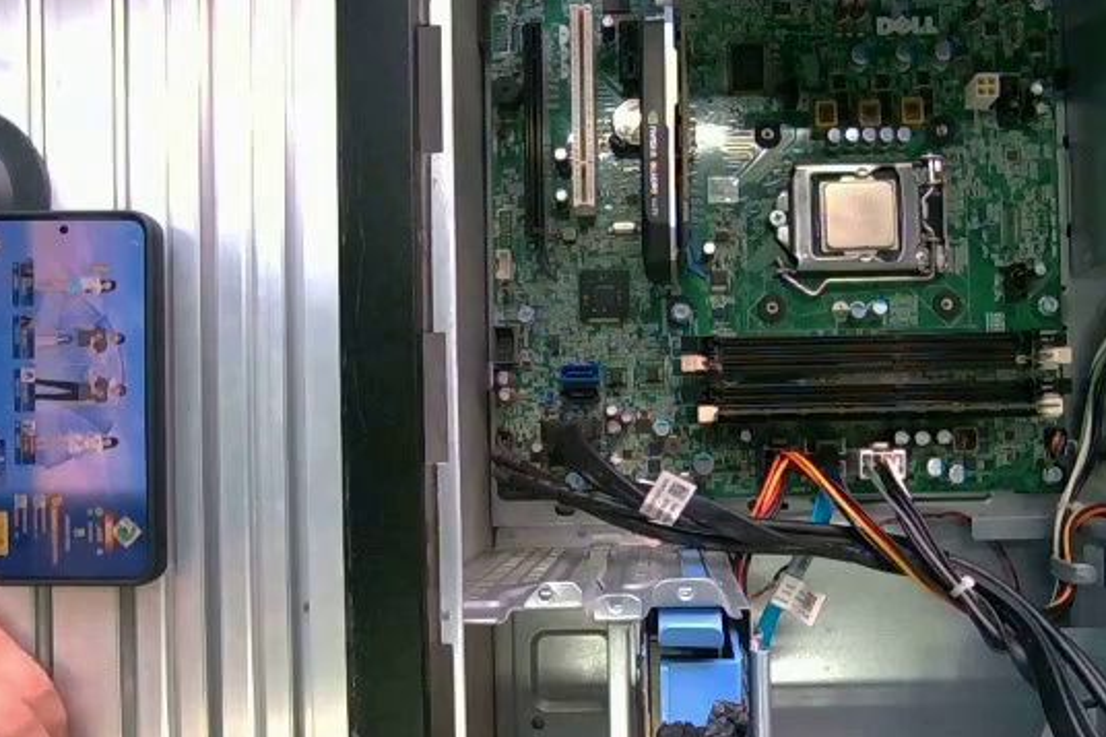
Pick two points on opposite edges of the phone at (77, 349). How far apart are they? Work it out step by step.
True span ≈ 16.4 cm
Edge pixels: (77, 213), (77, 583)
Apparent span = 583 - 213 = 370 px
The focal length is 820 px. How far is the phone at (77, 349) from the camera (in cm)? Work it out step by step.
Distance from the camera = focal length * true span / apparent span = 820 * 16.4 / 370 = 36.3 cm
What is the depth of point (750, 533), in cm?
28.0
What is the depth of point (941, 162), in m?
0.34
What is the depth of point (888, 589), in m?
0.36
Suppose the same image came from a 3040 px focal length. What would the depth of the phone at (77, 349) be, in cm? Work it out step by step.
Distance from the camera = focal length * true span / apparent span = 3040 * 16.4 / 370 = 134.7 cm
